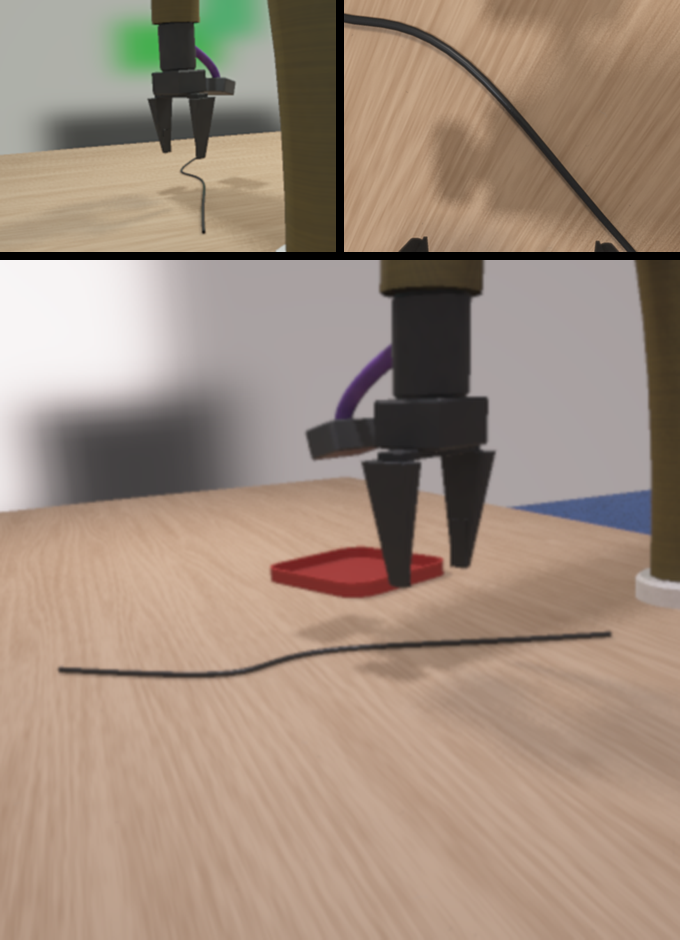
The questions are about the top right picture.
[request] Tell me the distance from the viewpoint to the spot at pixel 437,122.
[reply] 6.0 inches.
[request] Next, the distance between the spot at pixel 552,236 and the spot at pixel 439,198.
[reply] 3.1 inches.
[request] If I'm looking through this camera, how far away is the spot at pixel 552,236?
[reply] 6.7 inches.
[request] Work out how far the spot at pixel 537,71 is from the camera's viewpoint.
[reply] 5.7 inches.
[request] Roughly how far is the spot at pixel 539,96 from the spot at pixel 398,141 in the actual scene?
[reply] 3.6 inches.
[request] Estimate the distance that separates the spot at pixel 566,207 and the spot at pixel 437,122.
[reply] 3.9 inches.
